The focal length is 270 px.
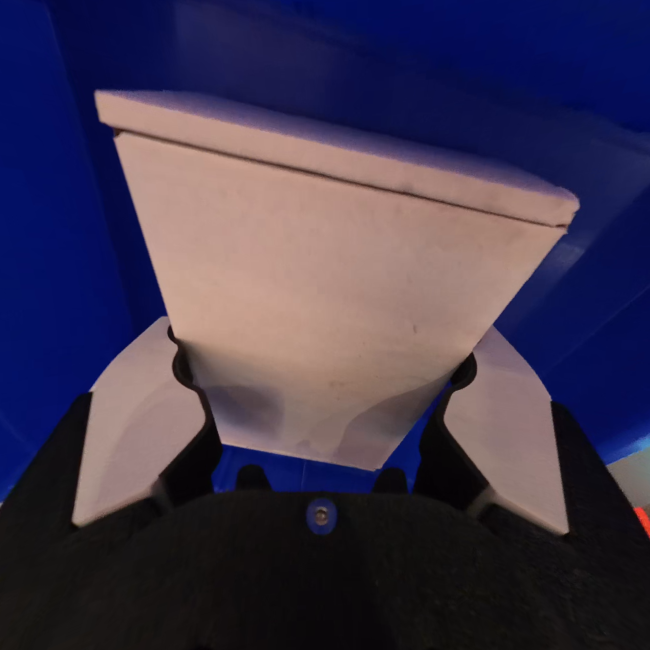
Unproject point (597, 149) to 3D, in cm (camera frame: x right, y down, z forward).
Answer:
(10.1, -6.5, 10.1)

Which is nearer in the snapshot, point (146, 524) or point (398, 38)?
point (146, 524)

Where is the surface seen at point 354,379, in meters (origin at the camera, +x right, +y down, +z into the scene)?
(0.011, 0.021, 0.106)

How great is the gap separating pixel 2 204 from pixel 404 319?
141mm

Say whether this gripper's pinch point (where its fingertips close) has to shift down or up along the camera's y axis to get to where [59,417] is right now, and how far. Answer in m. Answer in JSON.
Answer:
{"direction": "down", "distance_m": 0.058}

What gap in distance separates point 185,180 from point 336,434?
117 mm

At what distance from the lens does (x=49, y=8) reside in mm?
91

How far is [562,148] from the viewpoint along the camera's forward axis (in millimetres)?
102

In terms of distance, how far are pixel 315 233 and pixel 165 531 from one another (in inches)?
2.67

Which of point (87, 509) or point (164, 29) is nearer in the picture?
point (87, 509)

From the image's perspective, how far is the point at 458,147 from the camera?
4.15 inches

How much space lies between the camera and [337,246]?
0.07 m

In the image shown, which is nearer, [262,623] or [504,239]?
[262,623]

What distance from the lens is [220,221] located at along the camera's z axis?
2.74 inches

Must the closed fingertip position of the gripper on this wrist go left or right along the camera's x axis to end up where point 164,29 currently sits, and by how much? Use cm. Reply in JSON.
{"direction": "left", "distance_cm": 5.4}

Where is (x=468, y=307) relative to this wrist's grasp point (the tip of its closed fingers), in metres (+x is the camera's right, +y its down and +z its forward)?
(0.043, 0.003, -0.064)

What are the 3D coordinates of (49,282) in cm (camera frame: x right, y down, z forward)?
(-11.9, -1.8, 11.7)

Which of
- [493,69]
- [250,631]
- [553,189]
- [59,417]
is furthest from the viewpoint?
[59,417]

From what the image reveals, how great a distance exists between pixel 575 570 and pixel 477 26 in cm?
11.8

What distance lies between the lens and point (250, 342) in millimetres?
97

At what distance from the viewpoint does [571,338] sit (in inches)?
5.94

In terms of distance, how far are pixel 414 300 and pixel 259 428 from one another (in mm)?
100

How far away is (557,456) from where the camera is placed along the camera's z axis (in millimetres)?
64

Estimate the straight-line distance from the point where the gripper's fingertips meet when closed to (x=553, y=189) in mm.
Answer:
100

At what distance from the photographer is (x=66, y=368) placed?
14.1 cm

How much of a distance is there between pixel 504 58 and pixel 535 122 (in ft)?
0.11

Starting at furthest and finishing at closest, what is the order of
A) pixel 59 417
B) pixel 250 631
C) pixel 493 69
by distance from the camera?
pixel 59 417
pixel 493 69
pixel 250 631
